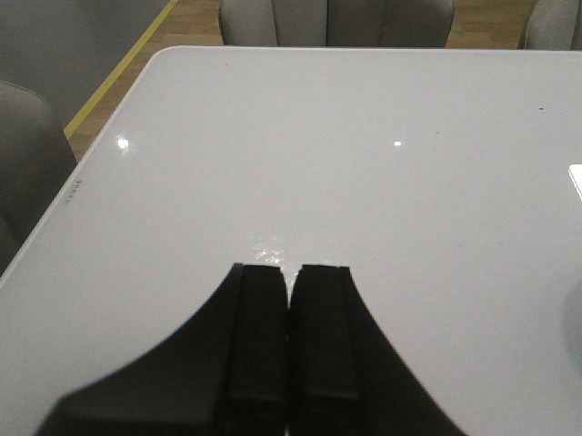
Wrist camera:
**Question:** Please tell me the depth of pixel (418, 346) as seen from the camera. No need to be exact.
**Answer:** In camera coordinates, pixel (418, 346) has a depth of 39 cm.

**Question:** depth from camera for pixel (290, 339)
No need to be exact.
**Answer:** Pixel (290, 339) is at a depth of 9 cm.

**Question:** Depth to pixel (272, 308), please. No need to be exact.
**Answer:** From the lens, pixel (272, 308) is about 10 cm away.

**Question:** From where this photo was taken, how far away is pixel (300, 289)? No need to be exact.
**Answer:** Seen from the camera, pixel (300, 289) lies at a depth of 10 cm.

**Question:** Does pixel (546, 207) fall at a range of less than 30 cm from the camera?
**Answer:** No

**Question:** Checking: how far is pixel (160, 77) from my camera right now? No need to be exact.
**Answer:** Pixel (160, 77) has a depth from the camera of 74 cm.

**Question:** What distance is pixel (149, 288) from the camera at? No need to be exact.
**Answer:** The distance from the camera to pixel (149, 288) comes out to 44 cm.

